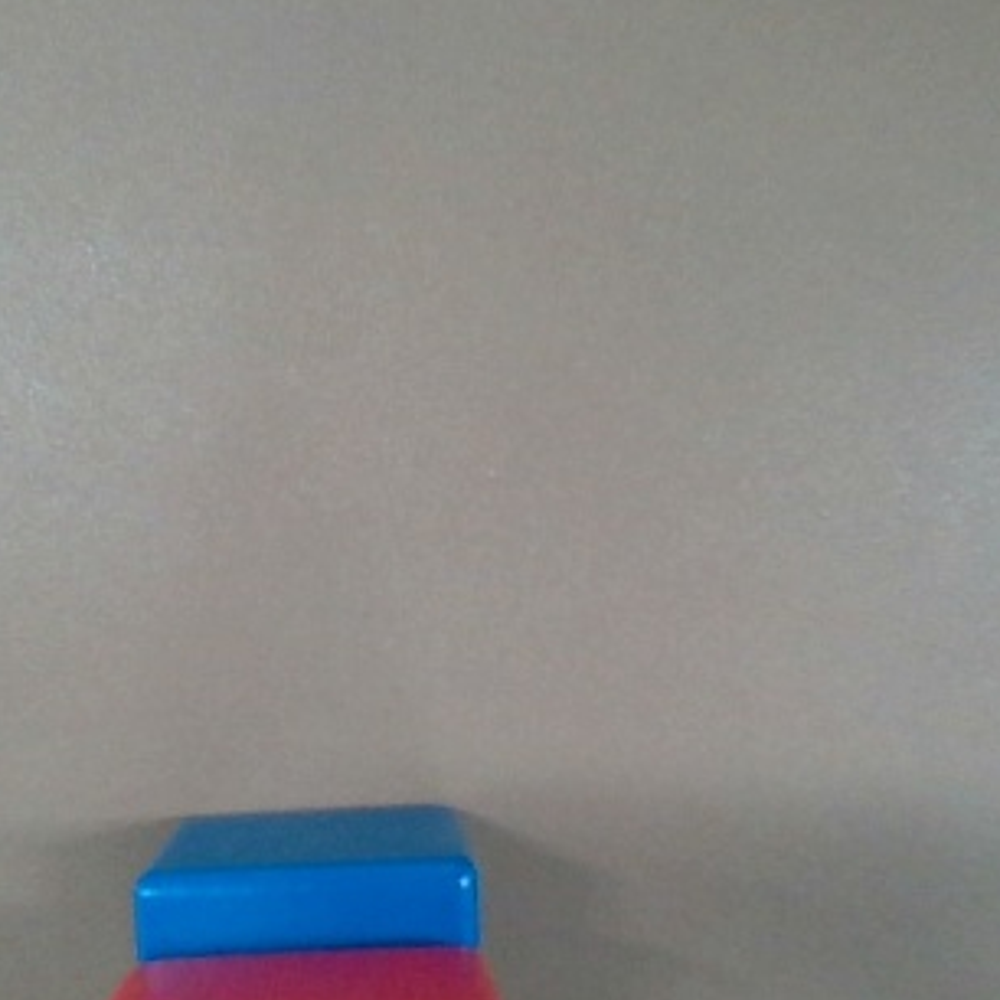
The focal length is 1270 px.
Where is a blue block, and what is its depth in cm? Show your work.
Position in the image: (282, 877)
Edges: (140, 889), (476, 875)
Size in pixels = sqrt((476 - 140)^2 + (889 - 875)^2) = 336 px
True size ≈ 4.8 cm
Depth = focal length * true size / size in pixels = 1270 * 4.8 / 336 = 18.1 cm
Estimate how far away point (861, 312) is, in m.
0.23
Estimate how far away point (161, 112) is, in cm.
22.0
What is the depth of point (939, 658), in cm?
22.9
